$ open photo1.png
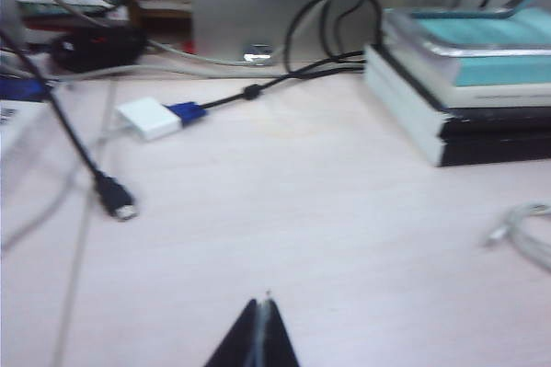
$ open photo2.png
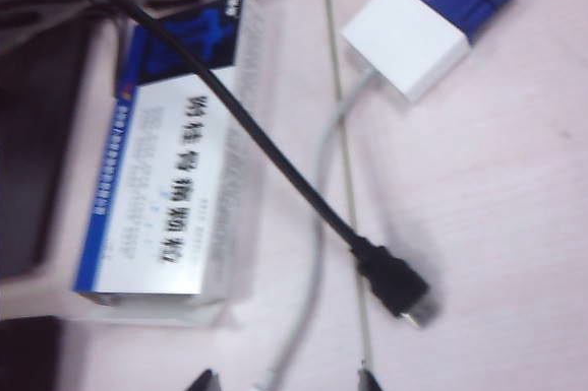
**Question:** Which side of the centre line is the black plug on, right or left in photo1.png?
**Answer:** Left.

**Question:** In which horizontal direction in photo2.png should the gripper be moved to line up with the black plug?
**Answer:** Right.

